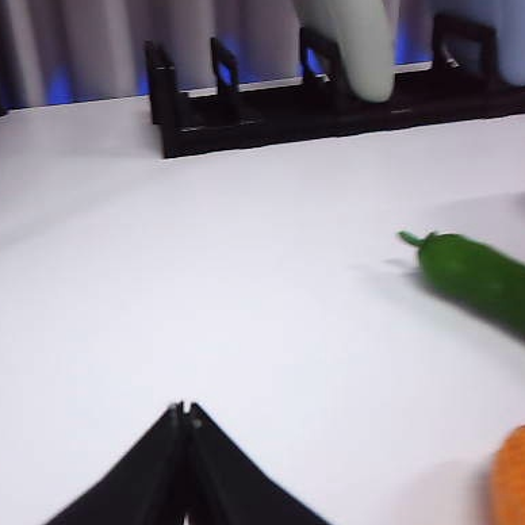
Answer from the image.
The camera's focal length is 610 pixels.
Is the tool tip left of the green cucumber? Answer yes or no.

Yes.

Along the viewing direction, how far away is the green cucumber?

30.1 cm.

